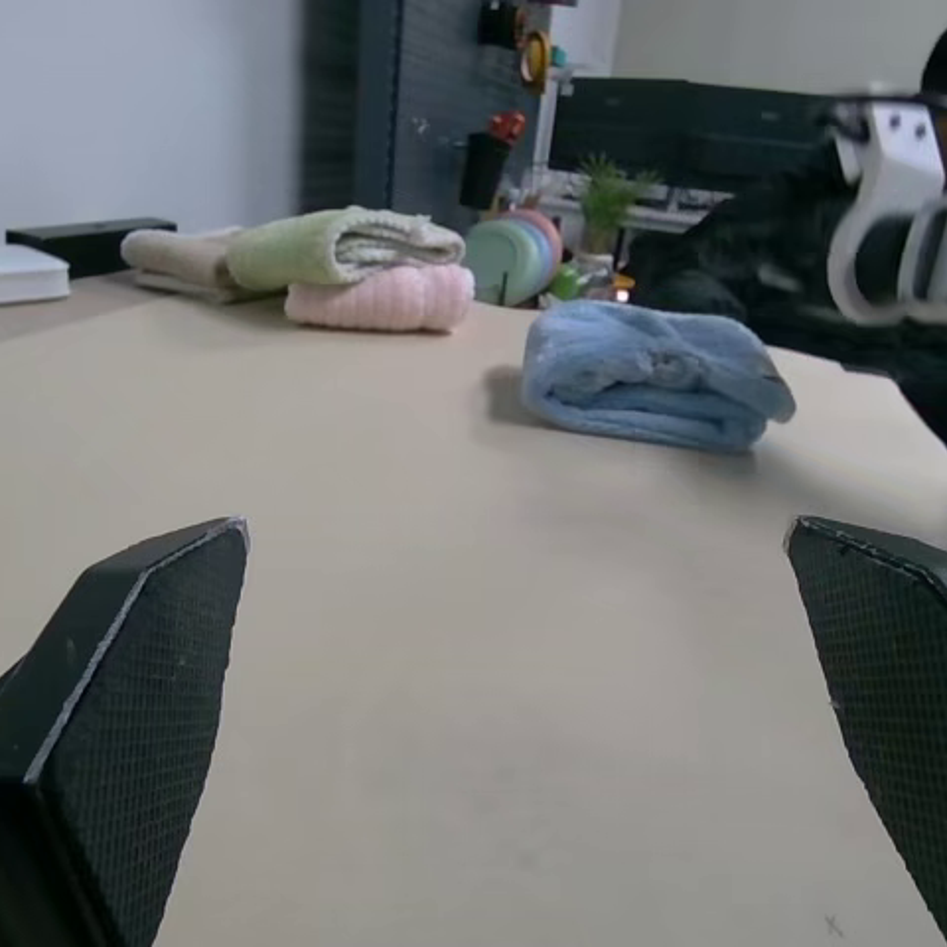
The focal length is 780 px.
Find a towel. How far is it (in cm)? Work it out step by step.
Pixel: (655, 373)
Edges: (523, 356), (792, 395)
Apparent size = sqrt((792 - 523)**2 + (395 - 356)**2) = 272 px
True size ~ 15.1 cm
Distance = focal length * true size / apparent size = 780 * 15.1 / 272 = 43.3 cm
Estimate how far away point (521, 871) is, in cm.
16.2
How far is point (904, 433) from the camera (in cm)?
49.6
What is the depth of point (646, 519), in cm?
33.6
